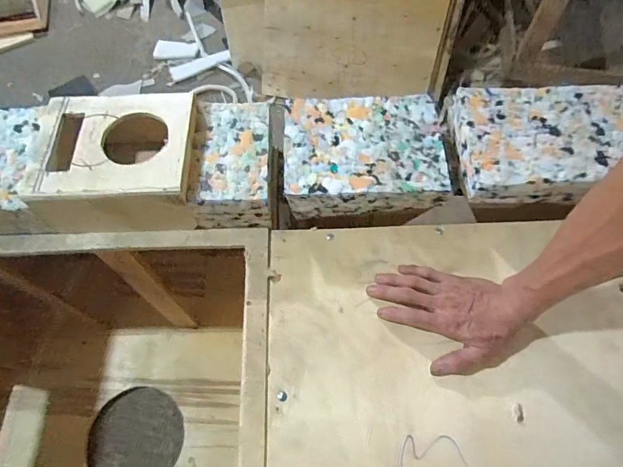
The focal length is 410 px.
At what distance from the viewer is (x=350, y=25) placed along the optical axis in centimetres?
120.3

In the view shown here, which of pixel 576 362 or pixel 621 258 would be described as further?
pixel 576 362

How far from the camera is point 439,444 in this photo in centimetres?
46.9

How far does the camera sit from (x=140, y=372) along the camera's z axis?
94.1 centimetres

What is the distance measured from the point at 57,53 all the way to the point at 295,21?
94.6 centimetres

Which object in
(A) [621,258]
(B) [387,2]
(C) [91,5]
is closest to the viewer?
(A) [621,258]

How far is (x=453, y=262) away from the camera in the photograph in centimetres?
56.4

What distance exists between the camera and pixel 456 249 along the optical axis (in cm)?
57.7

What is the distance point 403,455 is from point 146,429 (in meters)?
0.67

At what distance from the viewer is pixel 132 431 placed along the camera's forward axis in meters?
0.90

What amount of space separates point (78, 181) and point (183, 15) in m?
1.40

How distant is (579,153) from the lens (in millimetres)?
544

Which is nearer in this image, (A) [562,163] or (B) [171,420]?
(A) [562,163]

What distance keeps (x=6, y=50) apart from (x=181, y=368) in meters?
1.40

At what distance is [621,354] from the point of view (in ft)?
1.66

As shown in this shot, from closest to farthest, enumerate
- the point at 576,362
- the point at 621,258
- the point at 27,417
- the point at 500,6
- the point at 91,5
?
the point at 621,258
the point at 576,362
the point at 27,417
the point at 500,6
the point at 91,5

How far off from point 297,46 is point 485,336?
1080mm

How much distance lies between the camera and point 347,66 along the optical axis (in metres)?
1.27

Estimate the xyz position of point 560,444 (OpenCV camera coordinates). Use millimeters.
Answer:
(276, 234, 456)

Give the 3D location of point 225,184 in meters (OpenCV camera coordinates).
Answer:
(-0.112, -0.065, 0.539)

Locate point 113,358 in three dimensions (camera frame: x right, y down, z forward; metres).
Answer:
(-0.465, 0.292, 0.963)

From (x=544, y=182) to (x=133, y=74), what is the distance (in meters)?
1.47

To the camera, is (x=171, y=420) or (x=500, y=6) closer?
(x=171, y=420)
